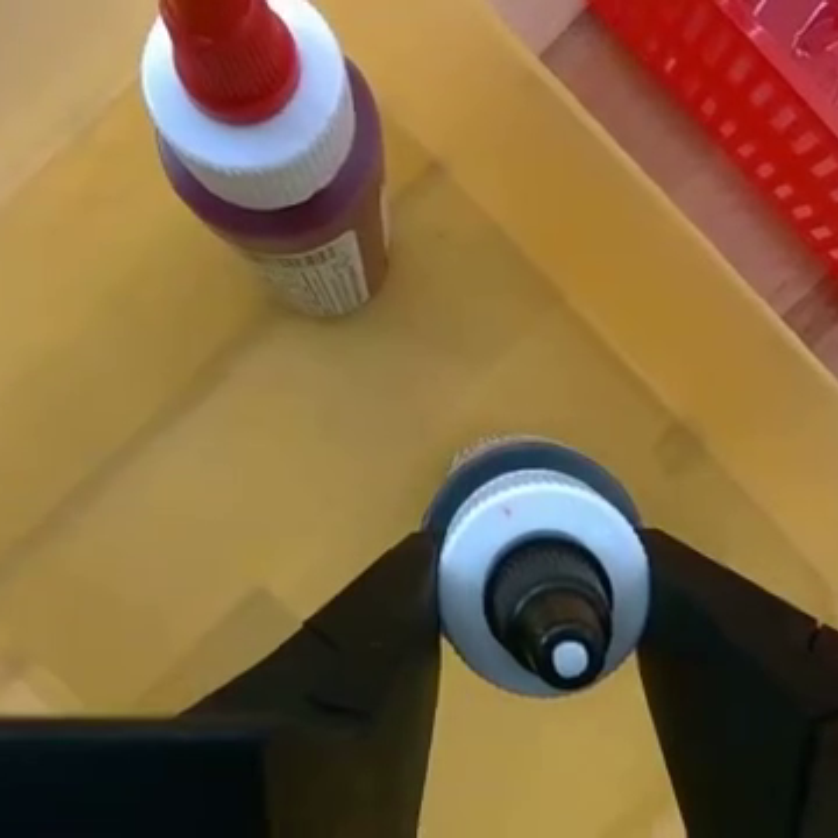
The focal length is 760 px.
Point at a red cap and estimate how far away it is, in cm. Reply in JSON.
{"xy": [229, 33], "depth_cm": 8.4}
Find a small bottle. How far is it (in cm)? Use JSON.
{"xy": [261, 105], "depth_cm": 9.4}
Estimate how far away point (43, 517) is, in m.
0.189
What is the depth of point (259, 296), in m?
0.192
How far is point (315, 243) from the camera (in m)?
0.121
